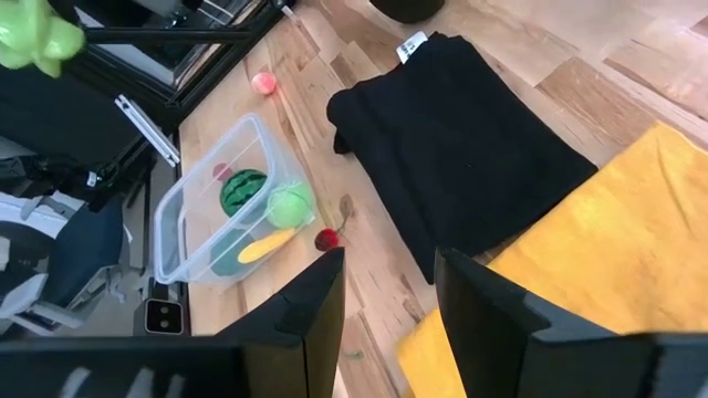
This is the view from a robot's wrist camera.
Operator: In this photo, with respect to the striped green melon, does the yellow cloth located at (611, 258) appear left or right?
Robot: right
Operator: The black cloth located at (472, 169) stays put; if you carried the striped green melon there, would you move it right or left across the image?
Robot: right
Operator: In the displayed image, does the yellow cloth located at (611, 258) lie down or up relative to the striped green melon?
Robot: down
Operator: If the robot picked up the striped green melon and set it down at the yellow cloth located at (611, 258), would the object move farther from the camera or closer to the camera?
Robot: closer
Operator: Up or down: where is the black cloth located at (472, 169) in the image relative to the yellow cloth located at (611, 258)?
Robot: up
